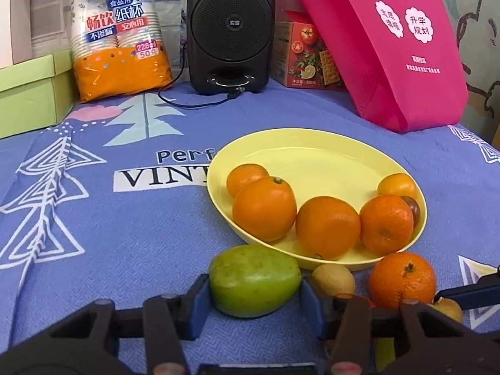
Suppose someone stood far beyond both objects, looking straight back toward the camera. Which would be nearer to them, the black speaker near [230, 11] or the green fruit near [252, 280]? The black speaker
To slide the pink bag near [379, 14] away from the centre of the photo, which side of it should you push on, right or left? Left
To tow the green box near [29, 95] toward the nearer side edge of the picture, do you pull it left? Yes
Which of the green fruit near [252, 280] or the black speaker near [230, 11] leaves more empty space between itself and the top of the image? The green fruit
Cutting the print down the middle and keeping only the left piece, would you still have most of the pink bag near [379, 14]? No
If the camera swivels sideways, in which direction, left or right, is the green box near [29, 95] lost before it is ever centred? Right
